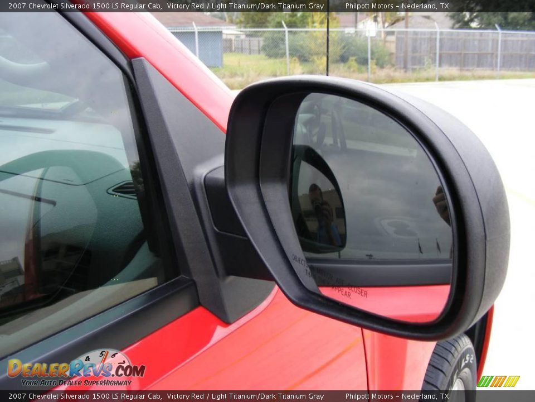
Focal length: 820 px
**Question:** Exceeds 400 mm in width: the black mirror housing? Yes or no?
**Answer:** No

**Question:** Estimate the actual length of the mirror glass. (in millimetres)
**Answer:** 231 mm

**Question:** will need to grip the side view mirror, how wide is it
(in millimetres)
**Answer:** 295 mm

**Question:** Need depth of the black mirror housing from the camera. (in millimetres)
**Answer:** 630 mm

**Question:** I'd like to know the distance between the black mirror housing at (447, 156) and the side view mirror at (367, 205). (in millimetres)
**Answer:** 154 mm

